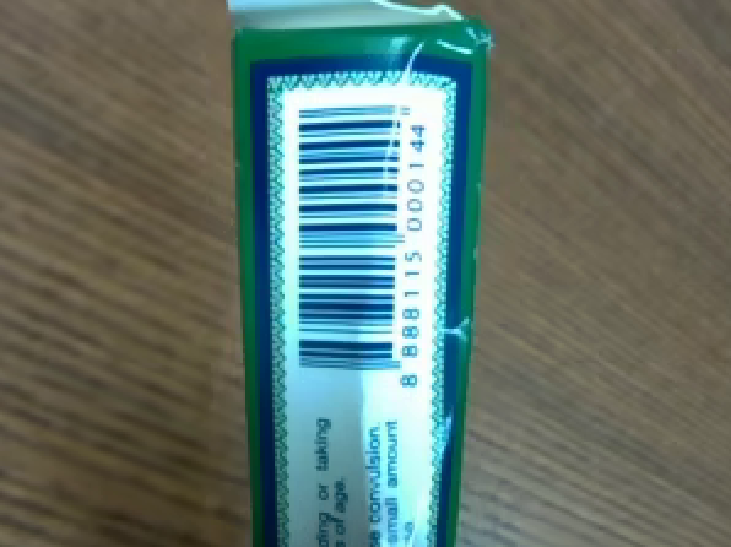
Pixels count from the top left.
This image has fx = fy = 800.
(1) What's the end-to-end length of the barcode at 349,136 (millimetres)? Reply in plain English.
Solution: It measures roughly 22 mm.
